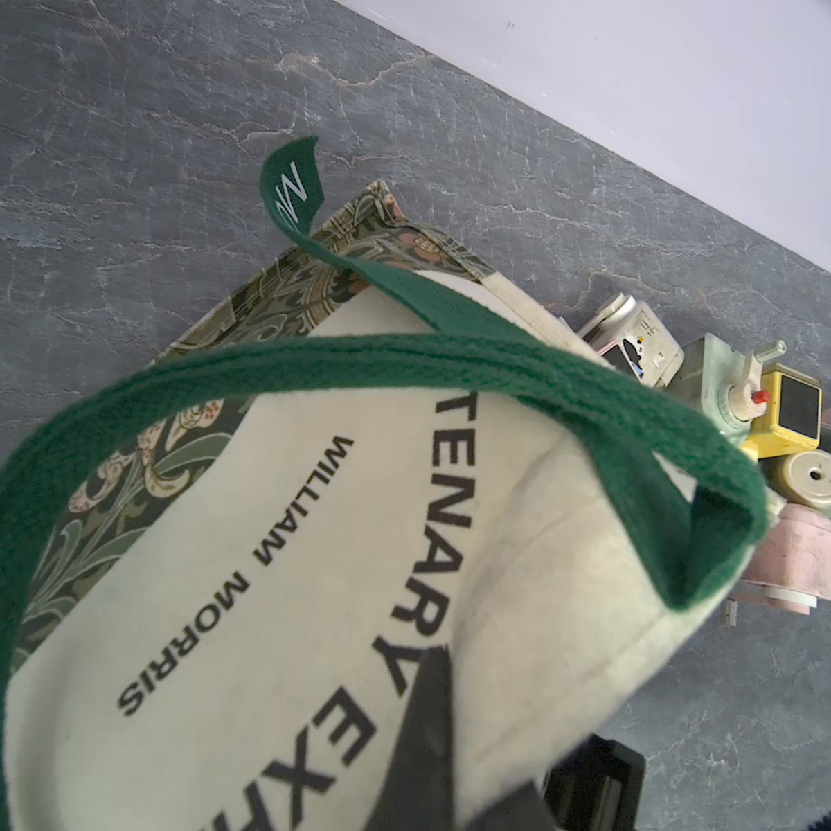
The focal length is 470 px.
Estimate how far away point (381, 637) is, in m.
0.10
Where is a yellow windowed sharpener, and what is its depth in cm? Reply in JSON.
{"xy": [784, 431], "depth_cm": 36.0}
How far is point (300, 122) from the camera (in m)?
0.35
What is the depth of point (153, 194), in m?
0.30
